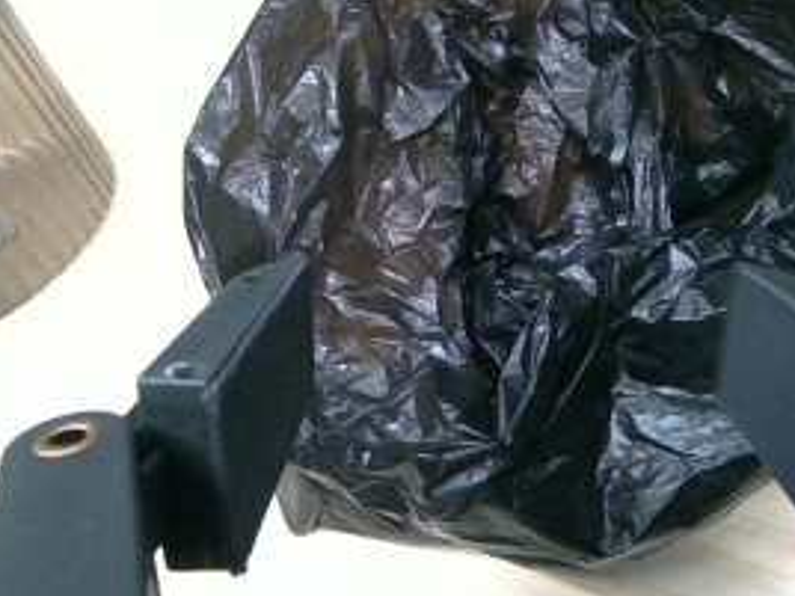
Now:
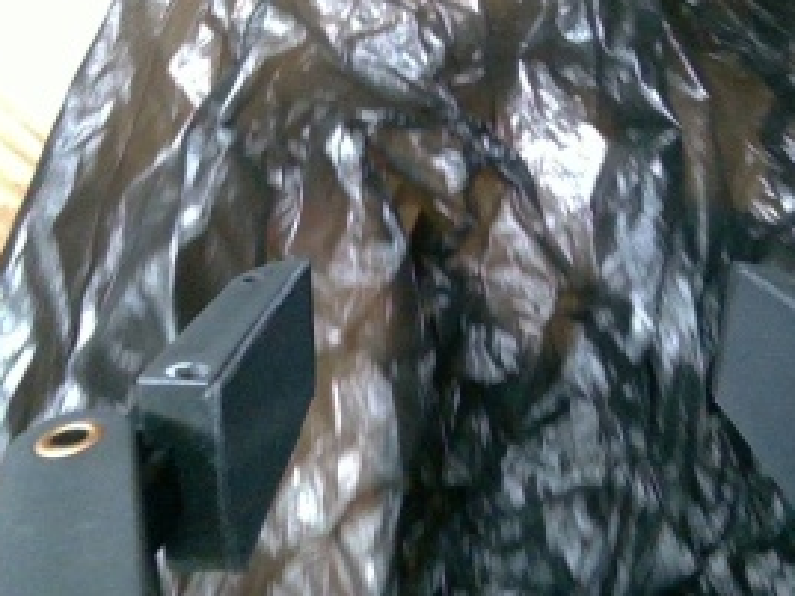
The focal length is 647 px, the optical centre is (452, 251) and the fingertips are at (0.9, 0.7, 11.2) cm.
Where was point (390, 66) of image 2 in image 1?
out of view
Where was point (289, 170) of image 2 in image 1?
[400, 34]
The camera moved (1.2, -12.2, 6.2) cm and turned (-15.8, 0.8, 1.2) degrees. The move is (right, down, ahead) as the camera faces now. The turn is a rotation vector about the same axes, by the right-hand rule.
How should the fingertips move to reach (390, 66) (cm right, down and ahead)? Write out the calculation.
In image 1: out of view, so can't triangulate
Depth ≈ 15.4 cm
Right of the camera = (x - centre x) · depth / focal length = (390 - 452) · 15.4 / 647 = -1.5 cm
Down from the camera = (y - centre y) · depth / focal length = (66 - 251) · 15.4 / 647 = -4.4 cm
From the fingertips = (right, down, depth) - fingertips = (-1.5, -4.4, 15.4) - (0.9, 0.7, 11.2) = (-2.4, -5.1, 4.2) cm
Between the fingers? no
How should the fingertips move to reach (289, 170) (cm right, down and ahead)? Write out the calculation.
In image 1: (400, 34)
Lens distortion: small
Without the rotation = (400, 34) rotated by (15.8, -0.8, -1.2) degrees = (375, -190)
Shift in y = -190 - 170 = -360 px
Pixels from centre = -190 - 251 = -441 px
Depth = (focal length · move down - pixels from centre · move ahead) / shift = (647 · (-12.2) - (-441) · 6.2) / (-360) = (-7893.4 - (-2734.2)) / (-360) = -5159.2 / (-360) = 14.3 cm
Right of the camera = (x - centre x) · depth / focal length = (289 - 452) · 14.3 / 647 = -3.6 cm
Down from the camera = (y - centre y) · depth / focal length = (170 - 251) · 14.3 / 647 = -1.8 cm
From the fingertips = (right, down, depth) - fingertips = (-3.6, -1.8, 14.3) - (0.9, 0.7, 11.2) = (-4.5, -2.5, 3.1) cm
Between the fingers? no
